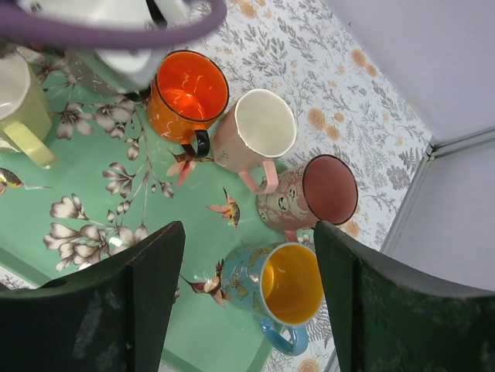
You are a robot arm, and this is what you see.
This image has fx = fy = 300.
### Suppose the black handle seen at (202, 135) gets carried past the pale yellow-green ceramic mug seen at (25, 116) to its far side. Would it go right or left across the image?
left

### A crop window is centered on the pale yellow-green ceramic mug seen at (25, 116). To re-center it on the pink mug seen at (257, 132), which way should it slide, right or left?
right

